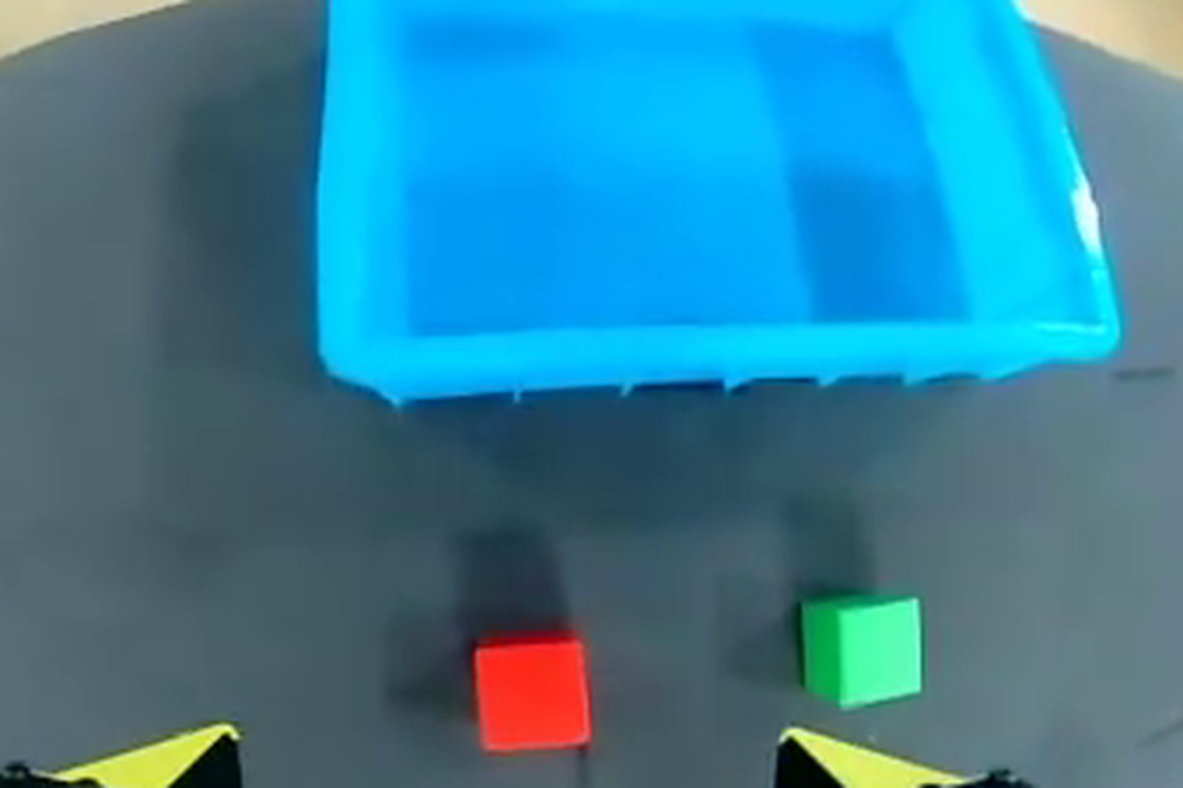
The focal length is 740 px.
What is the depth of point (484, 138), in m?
0.23
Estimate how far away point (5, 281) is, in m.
0.24
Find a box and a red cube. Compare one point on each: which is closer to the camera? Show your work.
Box: pixel (719, 358), depth ~ 17.1 cm
Red cube: pixel (533, 691), depth ~ 19.5 cm
Depths: 17.1 < 19.5
Closer: box
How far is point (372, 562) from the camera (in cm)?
22.9
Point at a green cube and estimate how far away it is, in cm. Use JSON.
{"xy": [859, 646], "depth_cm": 19.4}
